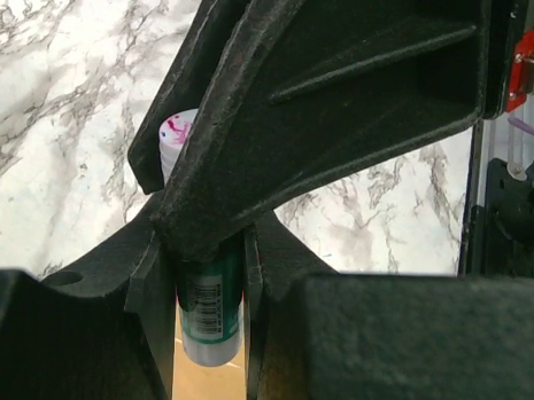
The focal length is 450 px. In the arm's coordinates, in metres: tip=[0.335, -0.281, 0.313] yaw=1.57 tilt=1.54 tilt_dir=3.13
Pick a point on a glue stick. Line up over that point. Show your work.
Glue stick: pixel (208, 285)
Going straight down, the gripper lands at: (213, 194)
Error right in the picture ≈ -0.003 m
Error up in the picture ≈ -0.036 m
Picture right, in the arm's axes = (cos(yaw), sin(yaw)) = (cos(1.57), sin(1.57)) = (0.001, 1.000)
Picture up, in the arm's axes = (-sin(yaw), cos(yaw)) = (-1.000, 0.001)
Move = error right * picture right + error up * picture up = -0.003 * (0.001, 1.000) + (-0.036) * (-1.000, 0.001) = (0.036, -0.003) m
New position = tip + move = (0.335, -0.281) + (0.036, -0.003) = (0.371, -0.284) m
Distance to move = sqrt(0.036^2 + (-0.003)^2) = 0.036 m
Already lined up (within 0.02 m)? 0.036 >= 0.02, so no
